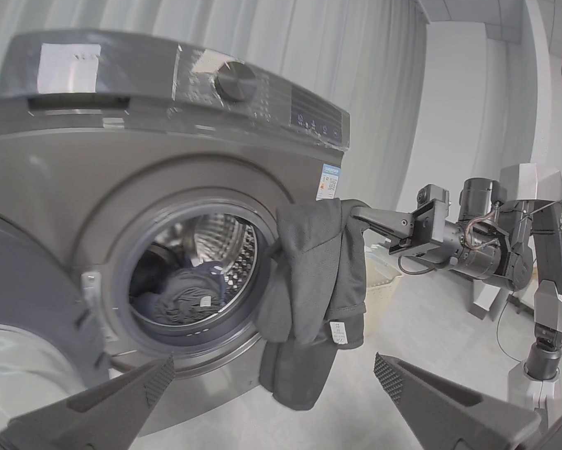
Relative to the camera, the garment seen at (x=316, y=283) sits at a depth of 23.4 centimeters.
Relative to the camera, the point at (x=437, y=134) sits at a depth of 190.5 centimeters.
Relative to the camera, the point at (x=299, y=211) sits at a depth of 24.0 centimeters.
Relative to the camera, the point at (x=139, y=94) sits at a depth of 19.2 centimeters.
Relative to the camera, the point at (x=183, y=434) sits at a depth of 38.1 centimeters.
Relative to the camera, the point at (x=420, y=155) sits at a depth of 205.5 centimeters.
